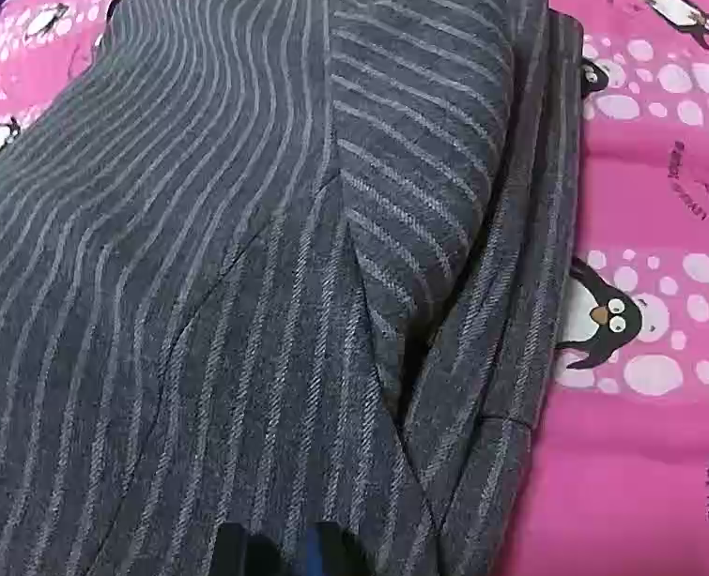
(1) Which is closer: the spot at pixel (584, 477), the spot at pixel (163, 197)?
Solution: The closer one is the spot at pixel (584, 477).
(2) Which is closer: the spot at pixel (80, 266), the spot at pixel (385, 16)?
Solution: The closer one is the spot at pixel (80, 266).
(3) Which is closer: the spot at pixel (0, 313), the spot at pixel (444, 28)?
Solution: The closer one is the spot at pixel (0, 313).
